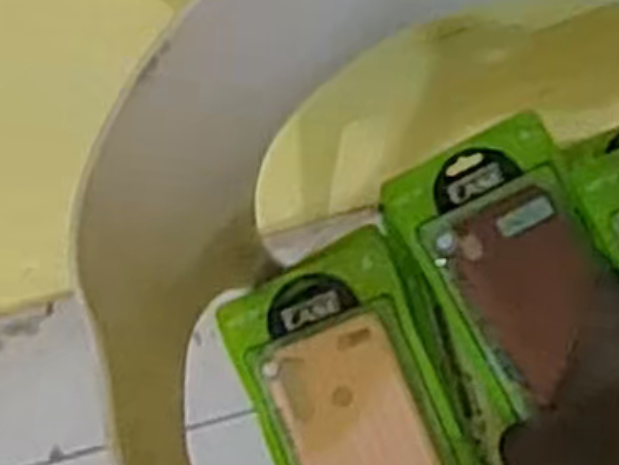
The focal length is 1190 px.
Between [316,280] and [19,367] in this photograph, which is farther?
[19,367]

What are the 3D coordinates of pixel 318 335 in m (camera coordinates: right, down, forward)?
(0.006, 0.064, 0.741)

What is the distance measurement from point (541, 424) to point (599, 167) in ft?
0.553

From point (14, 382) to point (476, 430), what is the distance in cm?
79.2

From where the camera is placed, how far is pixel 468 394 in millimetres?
731

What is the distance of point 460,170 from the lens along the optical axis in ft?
2.540

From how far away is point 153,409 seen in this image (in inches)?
25.38

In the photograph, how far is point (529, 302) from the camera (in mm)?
736

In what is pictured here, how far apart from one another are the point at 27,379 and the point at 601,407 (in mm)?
846

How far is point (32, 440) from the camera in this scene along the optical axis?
54.55 inches

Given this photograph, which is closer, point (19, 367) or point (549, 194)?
point (549, 194)

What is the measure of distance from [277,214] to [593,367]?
569mm

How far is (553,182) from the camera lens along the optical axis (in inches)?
29.39

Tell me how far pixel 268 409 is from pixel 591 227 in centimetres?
22.8

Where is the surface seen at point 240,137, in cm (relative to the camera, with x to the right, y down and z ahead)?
(-3.8, -5.2, 66.5)

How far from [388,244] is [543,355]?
0.398 ft

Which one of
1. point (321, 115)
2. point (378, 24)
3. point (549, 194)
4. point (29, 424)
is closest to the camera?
point (378, 24)

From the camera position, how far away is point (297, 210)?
4.059ft

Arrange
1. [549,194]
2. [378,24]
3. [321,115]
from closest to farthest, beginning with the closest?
[378,24]
[549,194]
[321,115]

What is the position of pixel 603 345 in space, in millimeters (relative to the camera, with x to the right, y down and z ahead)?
(179, 69, 715)

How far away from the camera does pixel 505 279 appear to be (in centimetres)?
74.4

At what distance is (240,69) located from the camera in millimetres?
641

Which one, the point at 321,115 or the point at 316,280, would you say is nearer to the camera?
the point at 316,280
